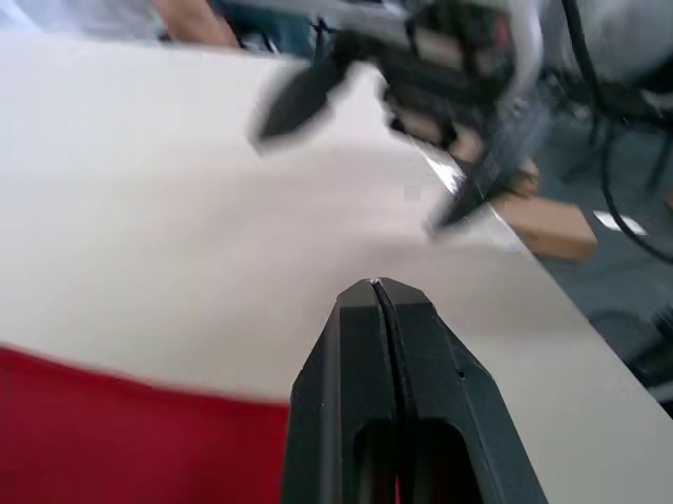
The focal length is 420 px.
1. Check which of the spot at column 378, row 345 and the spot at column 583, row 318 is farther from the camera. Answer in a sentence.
As for the spot at column 378, row 345 and the spot at column 583, row 318, the farther away is the spot at column 583, row 318.
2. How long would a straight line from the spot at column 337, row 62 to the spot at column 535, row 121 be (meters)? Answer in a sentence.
The 3D distance between the spot at column 337, row 62 and the spot at column 535, row 121 comes to 0.089 m.
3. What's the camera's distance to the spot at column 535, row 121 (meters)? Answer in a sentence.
The camera is separated from the spot at column 535, row 121 by 0.158 m.
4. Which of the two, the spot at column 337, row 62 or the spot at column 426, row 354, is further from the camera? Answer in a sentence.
Between the spot at column 426, row 354 and the spot at column 337, row 62, the one that lies farther from the camera is the spot at column 337, row 62.
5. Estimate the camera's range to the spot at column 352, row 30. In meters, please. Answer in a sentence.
The spot at column 352, row 30 is at a depth of 0.182 m.
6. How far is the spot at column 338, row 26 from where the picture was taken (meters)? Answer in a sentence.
The spot at column 338, row 26 has a depth from the camera of 0.185 m.
